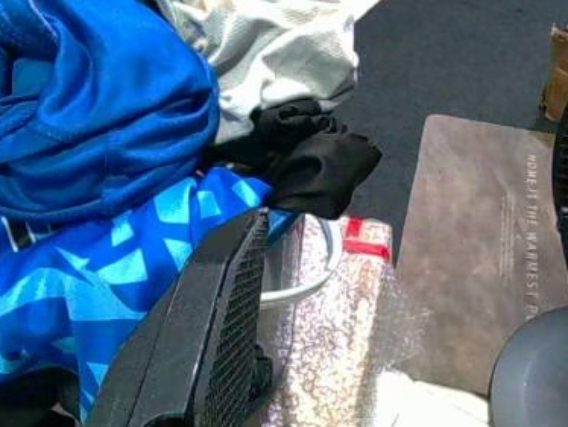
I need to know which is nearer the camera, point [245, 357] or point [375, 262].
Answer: point [245, 357]
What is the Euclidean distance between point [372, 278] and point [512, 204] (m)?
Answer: 0.488 m
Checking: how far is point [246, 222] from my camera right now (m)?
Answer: 0.104 m
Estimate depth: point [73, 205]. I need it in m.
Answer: 0.355 m
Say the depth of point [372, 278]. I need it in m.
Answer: 0.720 m
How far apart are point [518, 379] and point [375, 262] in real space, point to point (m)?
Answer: 0.307 m
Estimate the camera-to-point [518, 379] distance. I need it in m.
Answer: 0.860 m
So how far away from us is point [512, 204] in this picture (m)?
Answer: 1.087 m
